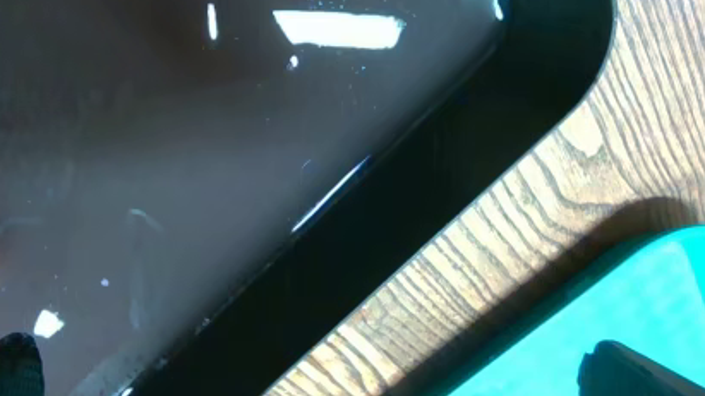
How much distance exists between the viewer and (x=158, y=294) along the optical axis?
17.8cm

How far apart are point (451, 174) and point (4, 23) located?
0.407 feet

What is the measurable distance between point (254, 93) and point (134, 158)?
39 mm

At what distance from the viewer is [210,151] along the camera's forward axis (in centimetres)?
16.1

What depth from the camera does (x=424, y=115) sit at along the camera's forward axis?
0.181 metres

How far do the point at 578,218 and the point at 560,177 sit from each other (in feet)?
0.088

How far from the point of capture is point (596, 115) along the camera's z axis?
21.8 centimetres

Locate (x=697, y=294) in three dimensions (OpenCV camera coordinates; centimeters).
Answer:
(17.4, 4.8, 29.6)

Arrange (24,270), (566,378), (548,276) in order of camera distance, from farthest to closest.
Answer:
1. (566,378)
2. (548,276)
3. (24,270)

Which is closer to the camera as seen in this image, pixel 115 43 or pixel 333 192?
pixel 115 43

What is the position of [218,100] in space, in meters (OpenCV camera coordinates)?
(-0.038, -0.028, 0.155)

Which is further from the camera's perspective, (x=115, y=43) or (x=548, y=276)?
(x=548, y=276)

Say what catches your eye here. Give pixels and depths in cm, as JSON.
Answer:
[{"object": "turquoise tray", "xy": [671, 307], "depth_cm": 29.3}, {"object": "black tray", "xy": [275, 81], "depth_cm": 15.8}]

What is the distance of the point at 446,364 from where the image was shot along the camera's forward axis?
258 millimetres

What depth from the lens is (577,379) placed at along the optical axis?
0.294 metres

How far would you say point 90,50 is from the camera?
0.445 ft

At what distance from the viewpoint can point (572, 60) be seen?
0.509ft

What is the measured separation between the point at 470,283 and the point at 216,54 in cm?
14.5
